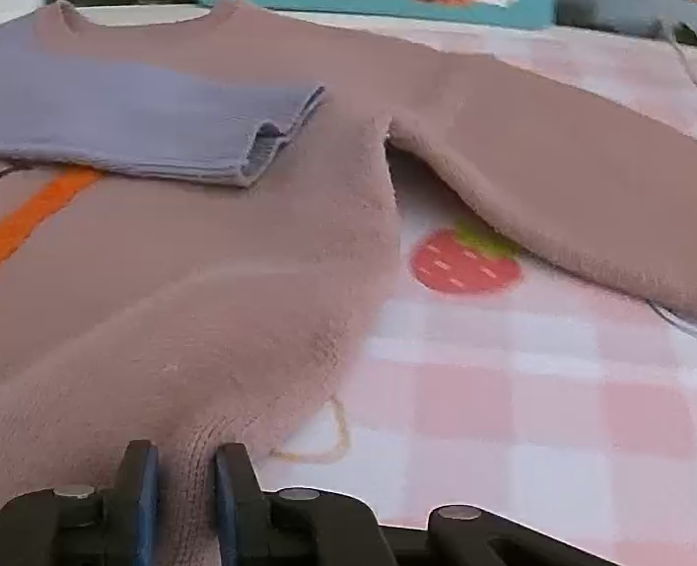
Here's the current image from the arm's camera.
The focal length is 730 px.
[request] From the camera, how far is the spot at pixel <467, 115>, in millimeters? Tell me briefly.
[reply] Around 296 mm.
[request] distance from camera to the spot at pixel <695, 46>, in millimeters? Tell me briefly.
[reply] 459 mm, roughly.
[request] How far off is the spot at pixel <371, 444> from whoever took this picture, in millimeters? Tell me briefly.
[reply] Maybe 182 mm.
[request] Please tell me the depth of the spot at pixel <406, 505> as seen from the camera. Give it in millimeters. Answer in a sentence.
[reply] I'd estimate 167 mm.
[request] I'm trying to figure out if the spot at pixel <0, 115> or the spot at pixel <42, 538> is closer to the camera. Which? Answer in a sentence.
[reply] That would be the spot at pixel <42, 538>.
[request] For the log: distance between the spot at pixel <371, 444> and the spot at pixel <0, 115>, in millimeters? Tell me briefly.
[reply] Close to 236 mm.
